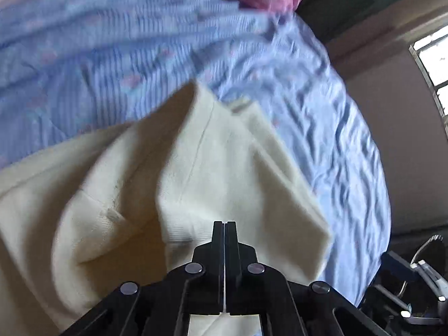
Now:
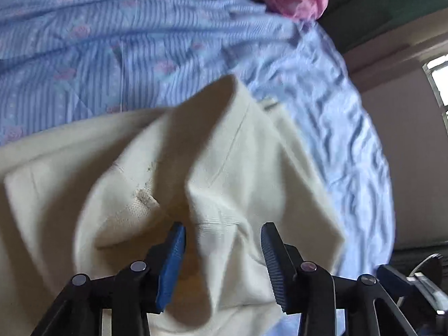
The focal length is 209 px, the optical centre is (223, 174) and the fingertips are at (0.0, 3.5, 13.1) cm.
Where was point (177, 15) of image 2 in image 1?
[142, 26]
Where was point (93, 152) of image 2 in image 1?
[65, 175]
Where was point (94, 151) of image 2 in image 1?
[66, 174]
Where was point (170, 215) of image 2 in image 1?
[142, 229]
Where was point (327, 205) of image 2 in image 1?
[309, 202]
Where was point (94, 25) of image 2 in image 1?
[60, 48]
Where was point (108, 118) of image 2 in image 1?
[77, 139]
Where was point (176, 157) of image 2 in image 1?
[142, 172]
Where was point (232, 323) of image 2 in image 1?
[217, 326]
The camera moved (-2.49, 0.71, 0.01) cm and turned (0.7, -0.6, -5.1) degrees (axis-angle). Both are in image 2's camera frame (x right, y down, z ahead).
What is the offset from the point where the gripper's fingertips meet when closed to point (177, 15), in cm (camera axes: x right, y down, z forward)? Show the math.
Match in image 1: (142, 26)
Lens distortion: too large to triangulate
Depth by eye ≈ 19.3 cm
Right of the camera ≈ -5.6 cm
Down from the camera ≈ -19.3 cm
From the fingertips = (right, down, depth) - fingertips = (-5.6, -19.3, 19.3) - (0.0, 3.5, 13.1) = (-5.6, -22.8, 6.2) cm
Would the fingertips close on that exact spot? no
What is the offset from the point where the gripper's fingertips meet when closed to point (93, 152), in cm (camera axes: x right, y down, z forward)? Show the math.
Match in image 1: (65, 175)
Lens distortion: too large to triangulate
Depth by eye ≈ 12.6 cm
Right of the camera ≈ -9.3 cm
Down from the camera ≈ -1.6 cm
From the fingertips = (right, down, depth) - fingertips = (-9.3, -1.6, 12.6) - (0.0, 3.5, 13.1) = (-9.3, -5.1, -0.5) cm
Would the fingertips close on that exact spot? no
